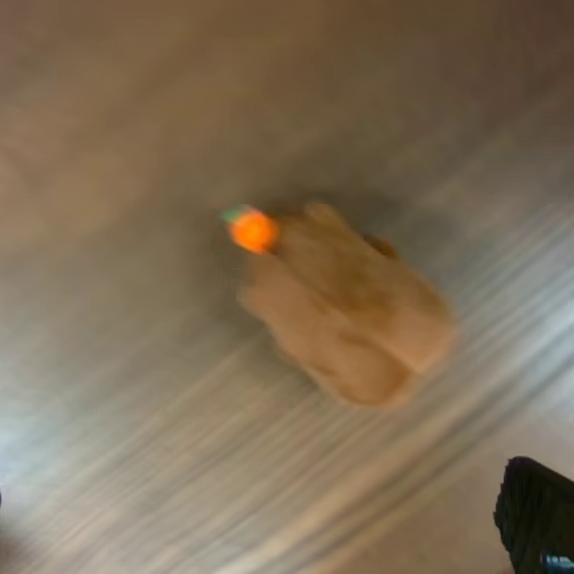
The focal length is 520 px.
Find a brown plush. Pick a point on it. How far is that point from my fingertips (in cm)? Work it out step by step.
Where the fingertips would meet: at (255, 475), depth ≈ 9.5 cm
Brown plush: at (354, 316), depth ≈ 25.8 cm
Ahead = object depth - fingertip depth = 25.8 - 9.5 = 16.3 cm
Right of the fingertips ≈ 4.9 cm
Down from the fingertips ≈ -1.9 cm
Distance = √(ahead² + right² + down²) = √(16.3² + 4.9² + (-1.9)²) = 17.1 cm
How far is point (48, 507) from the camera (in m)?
0.34
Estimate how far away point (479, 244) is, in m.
0.33
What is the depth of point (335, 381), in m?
0.28
